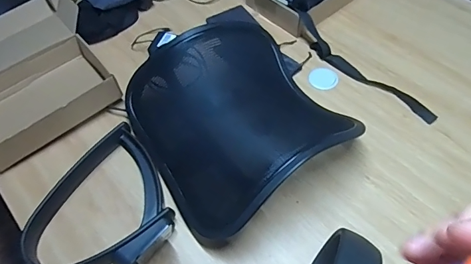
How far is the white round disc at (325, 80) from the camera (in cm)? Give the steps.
Opposite edges: (307, 78), (338, 78)
True size: about 7.4 cm
Size in pixels = 338 - 307 = 31 px
Focal length: about 380 px
Depth = focal length * true size / size in pixels = 380 * 7.4 / 31 = 90.7 cm
